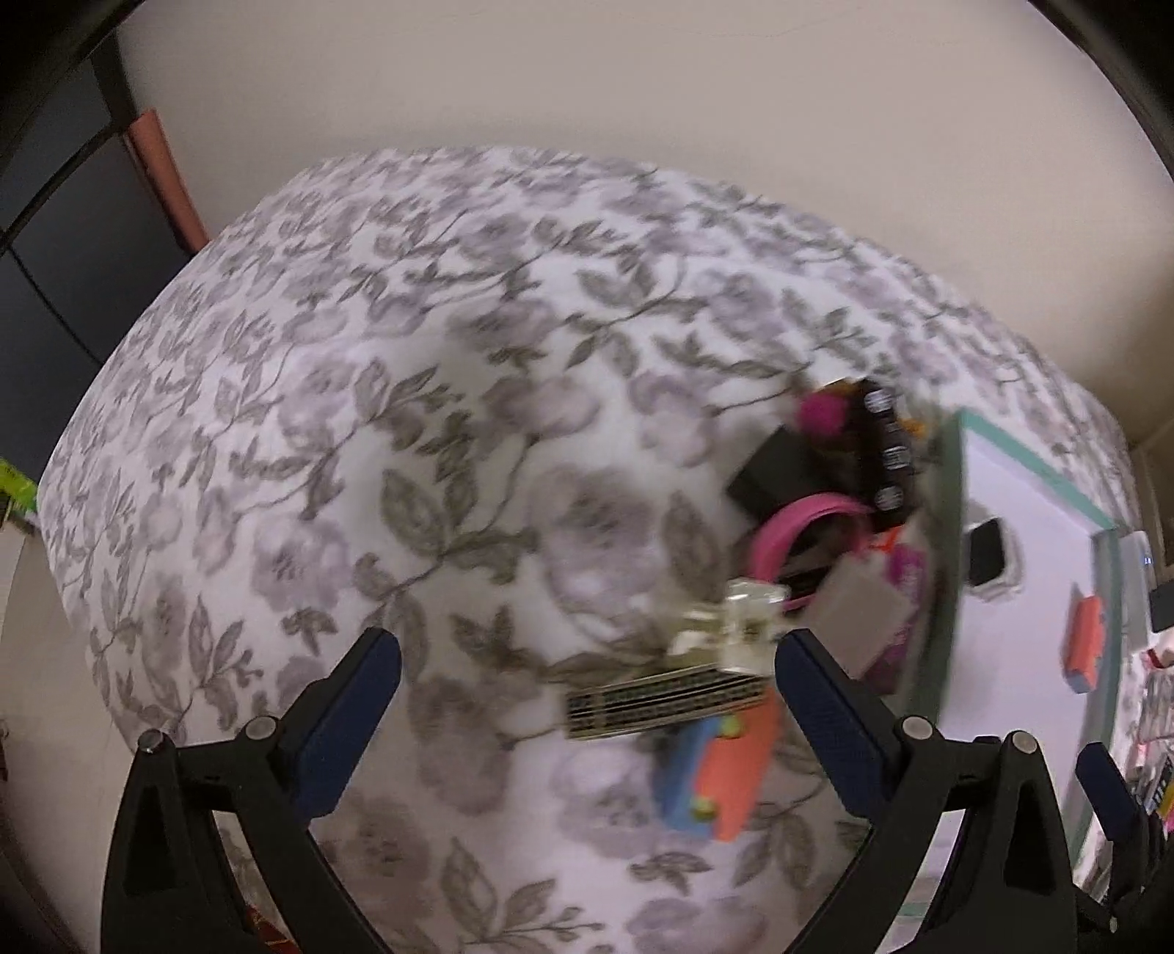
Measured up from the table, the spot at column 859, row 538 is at 2.6 cm.
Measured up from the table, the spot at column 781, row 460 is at 2.8 cm.
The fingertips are 7.1 cm off the table.
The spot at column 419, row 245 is 0.0 cm above the table.
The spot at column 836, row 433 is 2.8 cm above the table.
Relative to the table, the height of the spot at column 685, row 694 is 2.9 cm.
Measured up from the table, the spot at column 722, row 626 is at 4.1 cm.
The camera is 20.4 cm above the table.
